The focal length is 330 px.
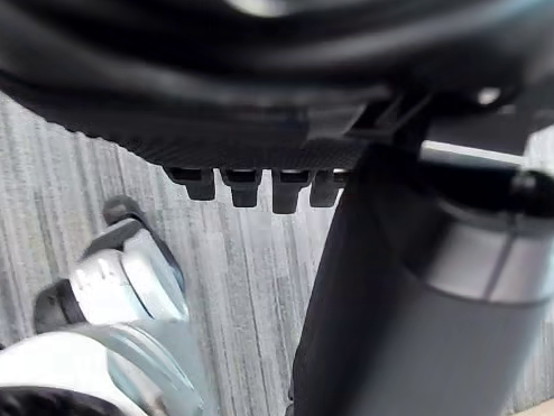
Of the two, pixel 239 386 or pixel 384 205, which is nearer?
pixel 384 205

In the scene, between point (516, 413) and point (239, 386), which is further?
point (516, 413)

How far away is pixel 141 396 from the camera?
13.0cm

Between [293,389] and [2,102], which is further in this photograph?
[2,102]

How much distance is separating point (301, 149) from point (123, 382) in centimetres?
12.8

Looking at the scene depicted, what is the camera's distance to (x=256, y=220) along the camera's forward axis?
1.997 ft

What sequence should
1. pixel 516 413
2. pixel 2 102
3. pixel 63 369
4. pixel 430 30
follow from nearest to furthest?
pixel 430 30 < pixel 63 369 < pixel 2 102 < pixel 516 413

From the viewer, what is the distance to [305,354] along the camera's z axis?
0.067 metres

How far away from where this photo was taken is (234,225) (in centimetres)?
59.6

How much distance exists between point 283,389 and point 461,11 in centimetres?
68.4

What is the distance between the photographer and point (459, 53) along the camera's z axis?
41 mm

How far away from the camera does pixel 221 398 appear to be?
1.895 ft

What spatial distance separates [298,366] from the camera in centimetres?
7.1

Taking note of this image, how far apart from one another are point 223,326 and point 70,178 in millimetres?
350

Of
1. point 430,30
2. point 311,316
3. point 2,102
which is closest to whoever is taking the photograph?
point 430,30

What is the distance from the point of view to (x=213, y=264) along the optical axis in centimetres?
58.2

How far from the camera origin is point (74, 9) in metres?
0.049

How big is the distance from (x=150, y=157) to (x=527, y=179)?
7.7 cm

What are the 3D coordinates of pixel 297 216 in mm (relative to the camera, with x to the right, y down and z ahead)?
(39, 18, 632)

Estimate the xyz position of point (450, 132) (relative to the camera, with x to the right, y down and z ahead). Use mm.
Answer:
(23, -10, 46)

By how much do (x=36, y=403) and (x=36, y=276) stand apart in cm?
54.7

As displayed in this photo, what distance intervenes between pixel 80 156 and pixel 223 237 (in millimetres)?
257

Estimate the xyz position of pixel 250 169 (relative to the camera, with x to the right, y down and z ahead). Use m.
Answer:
(-0.007, -0.010, 0.094)
